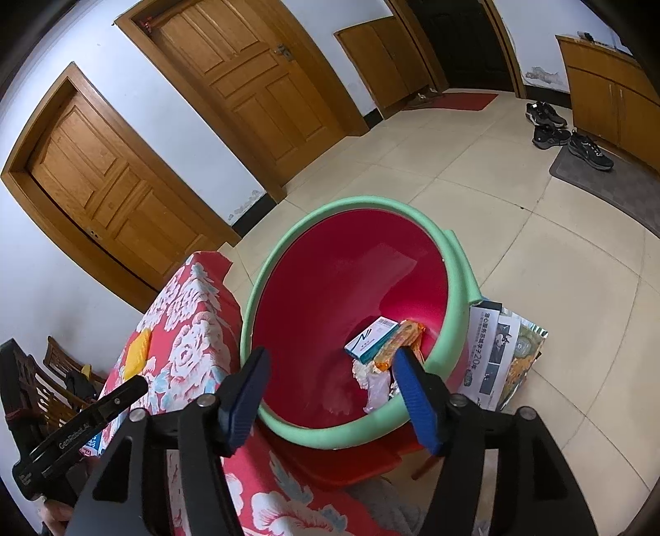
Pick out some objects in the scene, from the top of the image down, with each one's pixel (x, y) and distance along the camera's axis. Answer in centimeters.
1. red floral tablecloth: [195, 322], 27.9 cm
2. orange snack wrapper: [409, 332], 37.2 cm
3. yellow cloth: [137, 353], 31.9 cm
4. crumpled plastic wrapper: [378, 383], 35.7 cm
5. red plastic stool: [331, 470], 19.4 cm

